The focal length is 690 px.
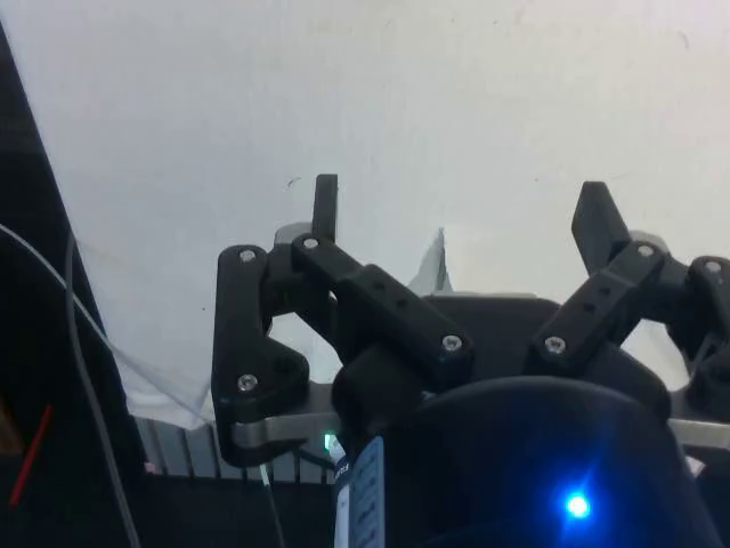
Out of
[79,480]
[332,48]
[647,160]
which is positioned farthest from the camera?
[79,480]

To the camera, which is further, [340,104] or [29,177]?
[29,177]

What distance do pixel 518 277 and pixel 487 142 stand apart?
0.572 ft

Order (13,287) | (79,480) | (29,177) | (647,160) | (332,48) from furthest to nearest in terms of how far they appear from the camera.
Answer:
(79,480), (13,287), (29,177), (647,160), (332,48)

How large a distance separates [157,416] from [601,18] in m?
0.725

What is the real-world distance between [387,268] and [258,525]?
21.25 inches

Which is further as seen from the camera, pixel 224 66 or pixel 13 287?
pixel 13 287

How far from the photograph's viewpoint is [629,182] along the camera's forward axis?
0.639 meters

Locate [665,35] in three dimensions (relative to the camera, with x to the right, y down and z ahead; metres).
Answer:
(0.229, -0.193, 0.540)

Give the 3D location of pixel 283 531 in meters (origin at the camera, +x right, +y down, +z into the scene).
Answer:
(-0.128, 0.371, 1.057)

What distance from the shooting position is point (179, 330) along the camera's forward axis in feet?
2.678

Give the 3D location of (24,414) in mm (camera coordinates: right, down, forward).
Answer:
(-521, 195, 1062)

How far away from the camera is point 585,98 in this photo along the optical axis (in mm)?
581

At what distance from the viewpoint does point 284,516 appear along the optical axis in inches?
41.78

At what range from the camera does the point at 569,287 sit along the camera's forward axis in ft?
2.410

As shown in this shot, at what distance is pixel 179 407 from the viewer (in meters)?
0.928

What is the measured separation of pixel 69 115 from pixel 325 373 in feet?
1.352

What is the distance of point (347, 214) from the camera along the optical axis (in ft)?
2.230

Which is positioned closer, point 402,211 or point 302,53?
point 302,53

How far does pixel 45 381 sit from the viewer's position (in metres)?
1.035

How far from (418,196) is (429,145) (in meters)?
0.058

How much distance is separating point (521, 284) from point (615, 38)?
0.895ft

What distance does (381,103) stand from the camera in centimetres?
59.2
